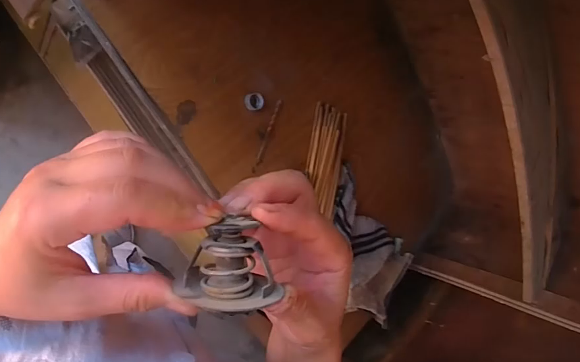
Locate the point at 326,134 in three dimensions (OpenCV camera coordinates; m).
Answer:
(0.062, -0.076, 0.667)

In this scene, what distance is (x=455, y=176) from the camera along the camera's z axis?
3.052ft

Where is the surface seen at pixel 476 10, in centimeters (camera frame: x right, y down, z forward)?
(22.4, -19.2, 39.7)

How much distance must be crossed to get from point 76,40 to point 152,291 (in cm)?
59.6

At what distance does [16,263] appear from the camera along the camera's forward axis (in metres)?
0.141

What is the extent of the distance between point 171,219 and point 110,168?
0.034m

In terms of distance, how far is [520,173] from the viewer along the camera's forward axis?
502mm

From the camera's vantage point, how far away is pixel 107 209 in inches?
5.73

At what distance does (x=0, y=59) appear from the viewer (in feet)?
3.379

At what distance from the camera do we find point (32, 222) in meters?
0.137

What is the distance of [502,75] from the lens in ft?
1.410

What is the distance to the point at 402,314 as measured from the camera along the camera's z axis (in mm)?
859

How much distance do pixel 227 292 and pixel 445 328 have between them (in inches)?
29.42

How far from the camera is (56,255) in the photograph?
0.484ft

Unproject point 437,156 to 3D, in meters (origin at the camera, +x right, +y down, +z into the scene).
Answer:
(0.349, -0.060, 0.905)
